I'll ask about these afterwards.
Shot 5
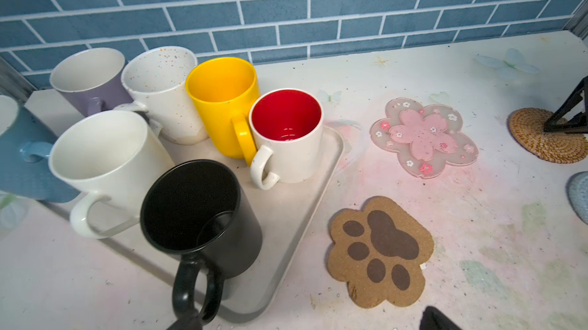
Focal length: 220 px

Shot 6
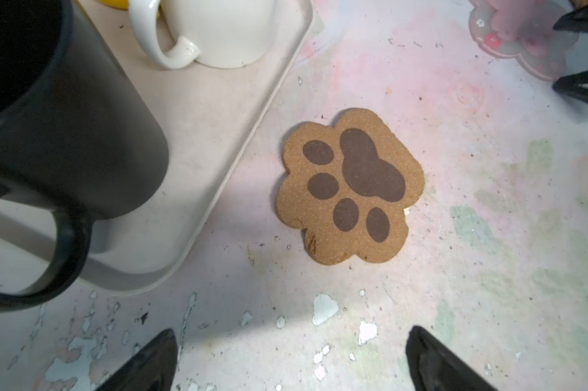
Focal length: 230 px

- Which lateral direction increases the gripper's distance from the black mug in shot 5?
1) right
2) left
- 1) right
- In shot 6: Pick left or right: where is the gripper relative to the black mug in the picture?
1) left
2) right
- 2) right
